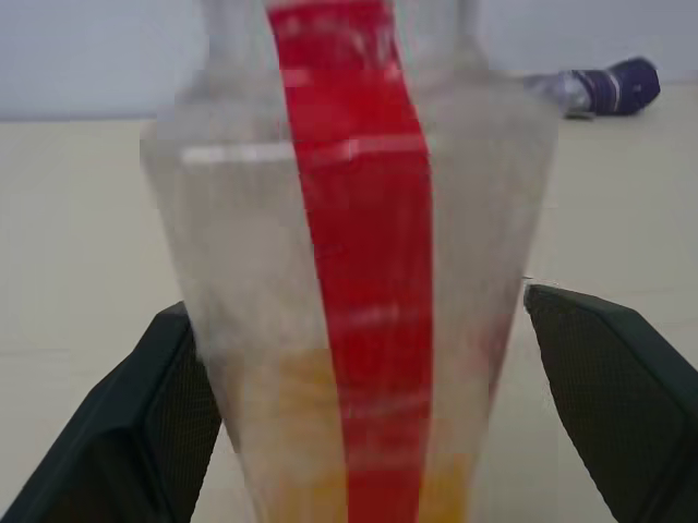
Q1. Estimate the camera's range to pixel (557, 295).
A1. around 9 cm

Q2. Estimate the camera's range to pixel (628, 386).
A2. around 7 cm

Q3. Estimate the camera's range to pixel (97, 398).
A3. around 6 cm

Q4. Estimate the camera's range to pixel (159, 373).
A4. around 6 cm

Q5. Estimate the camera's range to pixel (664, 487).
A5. around 6 cm

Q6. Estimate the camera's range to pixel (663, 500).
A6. around 6 cm

